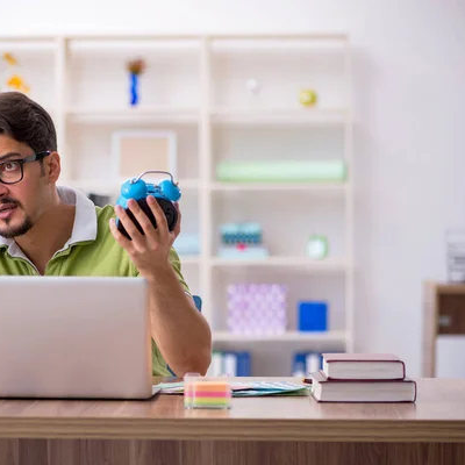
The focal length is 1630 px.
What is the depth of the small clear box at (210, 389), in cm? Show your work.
Endpoints: (183, 391), (231, 391)
Physical span ≈ 9.4 cm
Span in the image = 231 - 183 = 48 px
Distance = focal length * physical span / span in the image = 1630 * 9.4 / 48 = 319.2 cm
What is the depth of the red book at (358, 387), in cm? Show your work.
Endpoints: (311, 386), (416, 389)
Physical span ≈ 21.3 cm
Span in the image = sqrt((416 - 311)^2 + (389 - 386)^2) = 105 px
Distance = focal length * physical span / span in the image = 1630 * 21.3 / 105 = 330.7 cm
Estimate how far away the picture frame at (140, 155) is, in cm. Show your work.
Endpoints: (111, 155), (176, 155)
Physical span ≈ 31.9 cm
Span in the image = 176 - 111 = 65 px
Distance = focal length * physical span / span in the image = 1630 * 31.9 / 65 = 800.0 cm
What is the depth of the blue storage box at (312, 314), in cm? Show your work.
Endpoints: (312, 300), (312, 332)
Physical span ≈ 15.1 cm
Span in the image = 332 - 300 = 32 px
Distance = focal length * physical span / span in the image = 1630 * 15.1 / 32 = 769.2 cm
